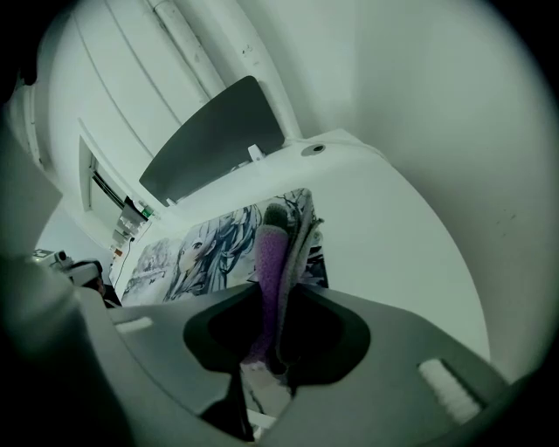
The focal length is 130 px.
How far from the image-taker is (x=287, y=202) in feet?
0.734

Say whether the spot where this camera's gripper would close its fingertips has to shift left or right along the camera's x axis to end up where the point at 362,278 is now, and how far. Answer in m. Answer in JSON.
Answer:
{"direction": "right", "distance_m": 0.084}

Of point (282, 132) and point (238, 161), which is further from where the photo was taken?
point (238, 161)

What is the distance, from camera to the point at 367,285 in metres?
0.100

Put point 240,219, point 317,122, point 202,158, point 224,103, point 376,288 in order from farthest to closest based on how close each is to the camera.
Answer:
point 202,158, point 317,122, point 224,103, point 240,219, point 376,288

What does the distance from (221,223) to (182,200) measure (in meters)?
0.558

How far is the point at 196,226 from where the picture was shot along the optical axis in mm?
327

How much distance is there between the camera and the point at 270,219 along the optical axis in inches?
4.13

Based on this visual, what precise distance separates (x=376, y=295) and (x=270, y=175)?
317mm

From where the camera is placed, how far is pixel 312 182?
0.233 meters

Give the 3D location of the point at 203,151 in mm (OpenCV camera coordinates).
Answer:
(-291, -254, 425)

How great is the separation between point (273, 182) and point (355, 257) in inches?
9.07

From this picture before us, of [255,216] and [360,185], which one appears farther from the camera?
[255,216]

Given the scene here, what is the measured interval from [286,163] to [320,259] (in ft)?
0.906

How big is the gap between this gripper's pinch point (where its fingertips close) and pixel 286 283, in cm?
2.6

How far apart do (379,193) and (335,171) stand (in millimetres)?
94

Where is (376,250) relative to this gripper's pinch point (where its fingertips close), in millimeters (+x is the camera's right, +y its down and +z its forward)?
(105, -21, 10)

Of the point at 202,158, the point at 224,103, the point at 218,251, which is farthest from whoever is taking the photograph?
the point at 202,158

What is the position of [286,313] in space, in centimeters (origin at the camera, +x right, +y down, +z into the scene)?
(0.4, 7.2, 8.7)

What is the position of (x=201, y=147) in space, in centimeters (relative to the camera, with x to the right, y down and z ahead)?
(-29.4, -26.4, 41.4)

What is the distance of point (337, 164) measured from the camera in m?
0.238

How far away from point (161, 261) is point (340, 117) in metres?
0.739

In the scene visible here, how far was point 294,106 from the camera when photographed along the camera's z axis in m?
0.377

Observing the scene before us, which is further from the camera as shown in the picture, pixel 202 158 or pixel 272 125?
pixel 202 158

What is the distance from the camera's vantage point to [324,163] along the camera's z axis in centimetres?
25.9

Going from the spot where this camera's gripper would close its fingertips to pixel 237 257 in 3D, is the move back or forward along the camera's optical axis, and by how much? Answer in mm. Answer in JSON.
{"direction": "forward", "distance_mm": 83}

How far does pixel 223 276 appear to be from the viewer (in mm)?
177
